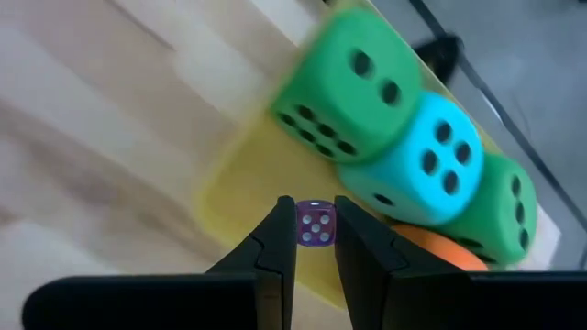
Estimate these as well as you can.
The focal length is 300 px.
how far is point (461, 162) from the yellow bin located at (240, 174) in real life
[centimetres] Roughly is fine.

Roughly 17 centimeters

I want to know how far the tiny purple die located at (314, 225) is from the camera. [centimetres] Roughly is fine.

Roughly 10 centimeters

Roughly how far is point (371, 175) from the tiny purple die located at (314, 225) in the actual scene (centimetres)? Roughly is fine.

Roughly 12 centimeters

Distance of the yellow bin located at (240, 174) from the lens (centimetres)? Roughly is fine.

Roughly 24 centimeters

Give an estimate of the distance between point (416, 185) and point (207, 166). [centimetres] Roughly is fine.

Roughly 15 centimeters

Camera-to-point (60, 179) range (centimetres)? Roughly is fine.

Roughly 19 centimeters

